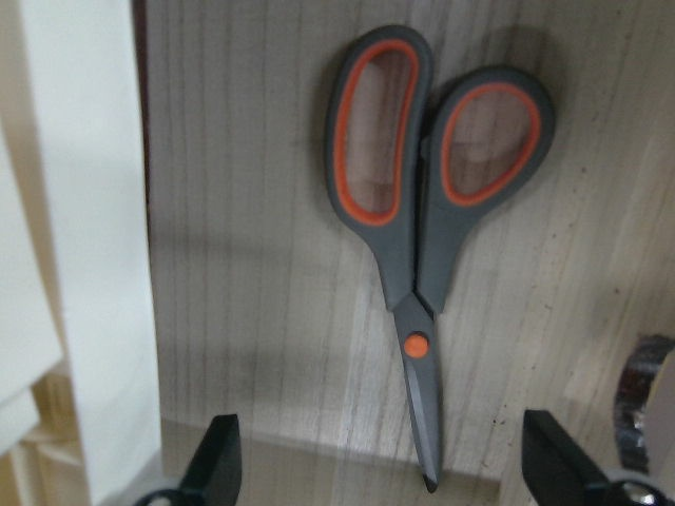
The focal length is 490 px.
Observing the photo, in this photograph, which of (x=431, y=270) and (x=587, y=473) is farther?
(x=431, y=270)

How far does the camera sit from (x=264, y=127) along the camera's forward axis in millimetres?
195

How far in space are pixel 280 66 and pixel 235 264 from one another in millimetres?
86

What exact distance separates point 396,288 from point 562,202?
72mm

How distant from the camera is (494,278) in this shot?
20.0 centimetres

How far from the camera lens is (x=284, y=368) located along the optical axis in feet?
0.763

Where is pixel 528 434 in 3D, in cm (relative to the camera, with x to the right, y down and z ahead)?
(5.4, 5.3, 14.2)

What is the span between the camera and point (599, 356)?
0.198m

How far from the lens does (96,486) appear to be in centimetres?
15.3

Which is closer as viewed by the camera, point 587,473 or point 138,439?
point 587,473

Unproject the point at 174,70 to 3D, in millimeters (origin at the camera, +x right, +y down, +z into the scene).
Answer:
(-67, -73, 195)

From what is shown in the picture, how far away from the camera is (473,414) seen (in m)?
0.220

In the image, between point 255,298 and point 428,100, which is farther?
point 255,298

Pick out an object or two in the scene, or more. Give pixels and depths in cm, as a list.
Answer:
- scissors (410,284): 20.3 cm

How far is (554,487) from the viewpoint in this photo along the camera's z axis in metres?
0.126

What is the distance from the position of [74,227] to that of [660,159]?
0.193m

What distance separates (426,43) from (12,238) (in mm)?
145

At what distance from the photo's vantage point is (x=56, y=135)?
0.130 metres
